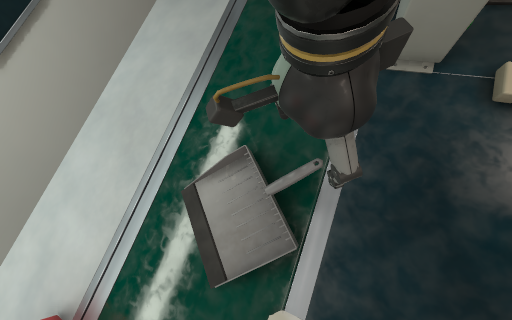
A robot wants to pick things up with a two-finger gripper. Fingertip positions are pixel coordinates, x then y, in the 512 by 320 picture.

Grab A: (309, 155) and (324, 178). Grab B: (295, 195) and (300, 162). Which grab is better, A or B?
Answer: B

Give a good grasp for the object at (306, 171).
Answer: [[270, 213], [287, 210]]

